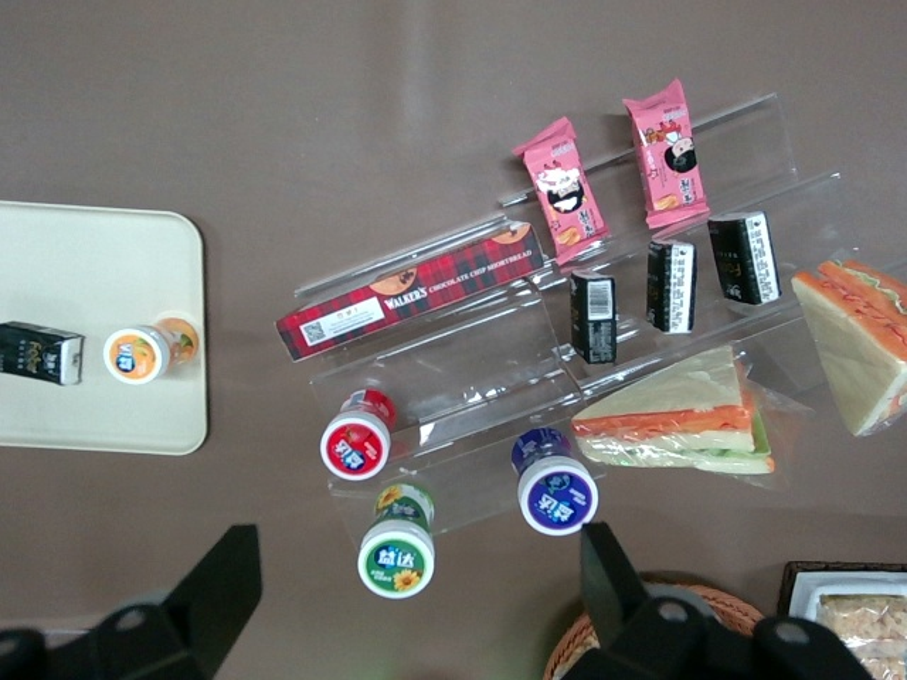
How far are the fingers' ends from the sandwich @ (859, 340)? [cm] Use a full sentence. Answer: The straight-line distance between the gripper tips and the sandwich @ (859, 340) is 36.8 cm.
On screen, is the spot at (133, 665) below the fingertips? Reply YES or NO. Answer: YES.
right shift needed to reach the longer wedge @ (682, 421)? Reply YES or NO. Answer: YES
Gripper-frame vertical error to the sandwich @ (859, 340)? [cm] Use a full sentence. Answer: The TCP, moving up or down in the tool frame to center on the sandwich @ (859, 340), needs to go 2.5 cm up.
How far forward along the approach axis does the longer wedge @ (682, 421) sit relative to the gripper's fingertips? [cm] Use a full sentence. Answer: Along the tool axis, the longer wedge @ (682, 421) sits beyond the tool tip by 22.3 cm.
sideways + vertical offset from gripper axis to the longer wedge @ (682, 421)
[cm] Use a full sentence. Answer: The in-plane displacement from the gripper axis to the longer wedge @ (682, 421) amounts to 16.4 cm right and 3.2 cm down.
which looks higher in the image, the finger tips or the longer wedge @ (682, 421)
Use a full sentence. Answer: The longer wedge @ (682, 421) is higher in the image.
